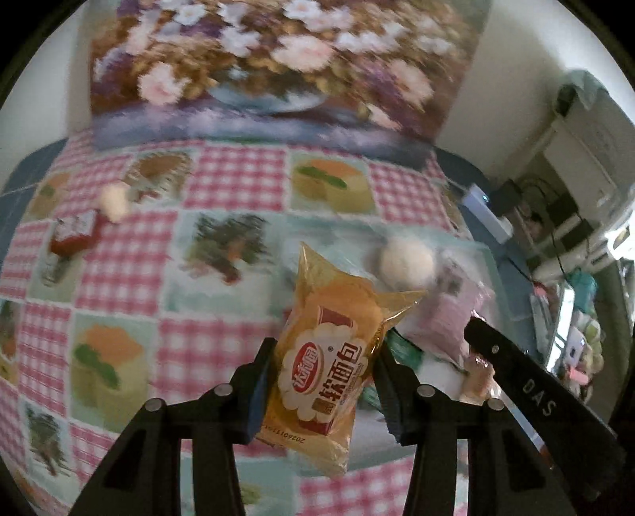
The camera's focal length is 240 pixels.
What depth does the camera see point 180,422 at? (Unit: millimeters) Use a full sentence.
The estimated depth of point 180,422 from the camera is 61 mm.
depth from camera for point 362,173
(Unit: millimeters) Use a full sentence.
From the lens, point 362,173 is about 336 mm away.
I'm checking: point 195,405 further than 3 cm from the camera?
yes
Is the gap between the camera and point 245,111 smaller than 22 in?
yes
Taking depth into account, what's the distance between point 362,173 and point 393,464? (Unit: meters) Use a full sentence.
In the real scene, point 362,173 and point 393,464 are separated by 0.374 m, point to point.
